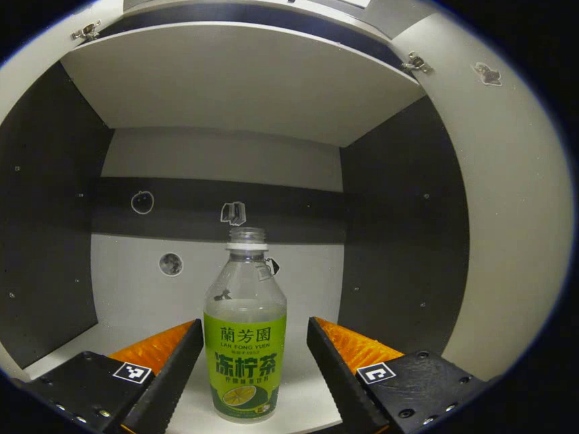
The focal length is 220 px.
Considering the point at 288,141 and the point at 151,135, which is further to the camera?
the point at 288,141

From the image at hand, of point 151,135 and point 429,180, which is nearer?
point 429,180

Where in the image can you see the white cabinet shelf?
(299,406)

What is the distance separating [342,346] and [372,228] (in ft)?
0.890

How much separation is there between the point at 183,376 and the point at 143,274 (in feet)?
0.896

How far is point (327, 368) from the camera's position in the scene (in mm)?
92

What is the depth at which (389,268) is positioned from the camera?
29.4cm

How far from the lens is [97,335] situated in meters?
0.203

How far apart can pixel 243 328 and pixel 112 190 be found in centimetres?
34.3

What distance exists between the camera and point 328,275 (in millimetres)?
403

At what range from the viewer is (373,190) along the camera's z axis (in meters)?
0.347

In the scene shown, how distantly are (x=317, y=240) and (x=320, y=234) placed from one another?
0.050 ft

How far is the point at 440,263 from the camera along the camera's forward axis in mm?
206

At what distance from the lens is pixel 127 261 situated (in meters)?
0.277

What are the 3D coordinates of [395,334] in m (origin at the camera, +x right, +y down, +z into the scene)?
(0.162, 0.188, 0.245)

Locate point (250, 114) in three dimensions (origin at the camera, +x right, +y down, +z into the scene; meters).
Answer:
(-0.059, -0.191, 0.319)

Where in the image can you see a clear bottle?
(246, 331)

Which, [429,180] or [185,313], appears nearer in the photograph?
[429,180]

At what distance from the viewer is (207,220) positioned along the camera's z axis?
0.333 metres
